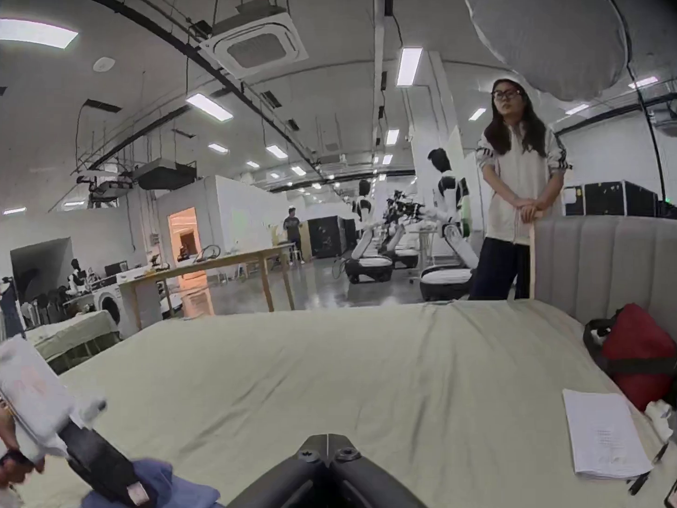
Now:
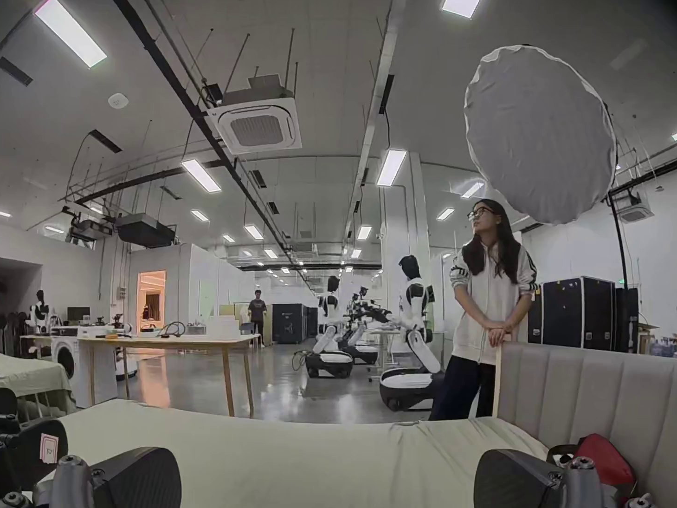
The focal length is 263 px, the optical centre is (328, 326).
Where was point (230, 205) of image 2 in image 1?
[247, 130]
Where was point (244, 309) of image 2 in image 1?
[279, 229]
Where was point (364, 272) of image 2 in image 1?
[398, 179]
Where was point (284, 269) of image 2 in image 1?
[315, 185]
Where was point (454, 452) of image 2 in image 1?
[487, 323]
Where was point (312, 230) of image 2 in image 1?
[338, 142]
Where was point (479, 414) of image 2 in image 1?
[517, 297]
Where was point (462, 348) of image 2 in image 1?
[495, 229]
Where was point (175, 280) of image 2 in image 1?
[205, 214]
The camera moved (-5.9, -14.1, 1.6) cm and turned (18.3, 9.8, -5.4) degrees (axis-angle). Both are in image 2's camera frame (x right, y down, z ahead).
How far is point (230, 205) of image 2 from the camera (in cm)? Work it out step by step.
In image 1: (247, 130)
Lens distortion: too large to triangulate
Depth by eye: about 684.0 cm
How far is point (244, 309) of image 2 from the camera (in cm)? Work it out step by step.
In image 1: (279, 229)
Lens distortion: small
Corrected for the turn = (279, 229) rotated by (-18.3, -9.8, 5.4) degrees = (241, 309)
Parallax in x = 241 - 244 = -3 px, too small to triangulate
Depth by eye: about 763.1 cm
